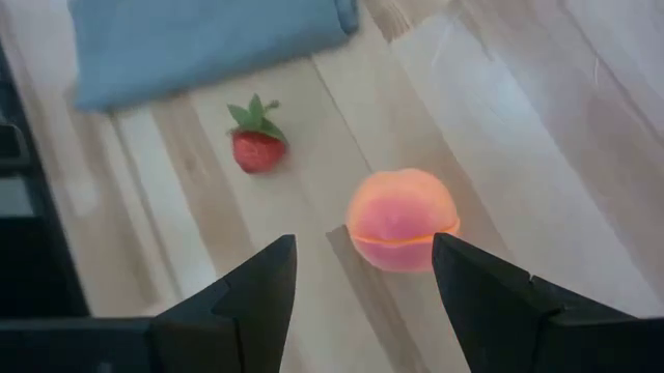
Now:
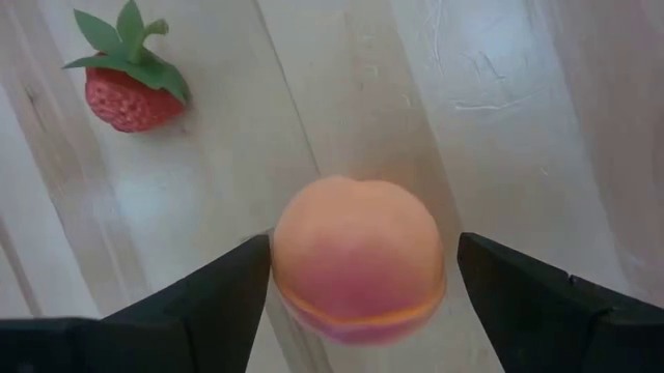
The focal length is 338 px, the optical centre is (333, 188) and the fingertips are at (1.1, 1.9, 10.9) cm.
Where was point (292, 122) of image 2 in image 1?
[353, 148]
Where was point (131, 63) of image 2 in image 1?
[257, 128]
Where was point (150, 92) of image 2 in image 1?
[269, 142]
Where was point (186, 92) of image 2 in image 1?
[286, 143]
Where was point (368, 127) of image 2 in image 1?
[403, 143]
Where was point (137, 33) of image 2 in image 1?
[259, 111]
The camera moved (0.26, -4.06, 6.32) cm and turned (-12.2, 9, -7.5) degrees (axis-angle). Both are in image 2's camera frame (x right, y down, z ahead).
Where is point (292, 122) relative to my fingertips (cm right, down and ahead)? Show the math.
Match in image 1: (353, 148)
Lens distortion: small
Without the rotation = (353, 148) rotated by (12.2, -9, 7.5) degrees = (310, 71)
Disparity in y = 71 - 122 = -51 px
Pixels from centre = 71 - 188 = -117 px
Depth = (focal length * move down - pixels from centre * move ahead) / disparity = (338 * (-4.06) - (-117) * 6.32) / (-51) = (-1372.28 - (-739.44)) / (-51) = -632.84 / (-51) = 12.4 cm
Right of the camera = (x - centre x) * depth / focal length = (292 - 333) * 12.4 / 338 = -1.5 cm
Down from the camera = (y - centre y) * depth / focal length = (122 - 188) * 12.4 / 338 = -2.4 cm
Offset = (right, down, depth) - fingertips = (-1.5, -2.4, 12.4) - (1.1, 1.9, 10.9) = (-2.6, -4.3, 1.5) cm
Between the fingers? no
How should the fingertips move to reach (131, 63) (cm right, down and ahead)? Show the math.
Match in image 1: (257, 128)
Lens distortion: small
Without the rotation = (257, 128) rotated by (12.2, -9, 7.5) degrees = (206, 30)
Disparity in x = 206 - 131 = 75 px
Pixels from centre = 206 - 333 = -127 px
Depth = (focal length * move right - pixels from centre * move ahead) / disparity = (338 * 0.26 - (-127) * 6.32) / 75 = (87.88 - (-802.64)) / 75 = 890.52 / 75 = 11.9 cm
Right of the camera = (x - centre x) * depth / focal length = (131 - 333) * 11.9 / 338 = -7.1 cm
Down from the camera = (y - centre y) * depth / focal length = (63 - 188) * 11.9 / 338 = -4.4 cm
Offset = (right, down, depth) - fingertips = (-7.1, -4.4, 11.9) - (1.1, 1.9, 10.9) = (-8.2, -6.3, 1.0) cm
Between the fingers? no
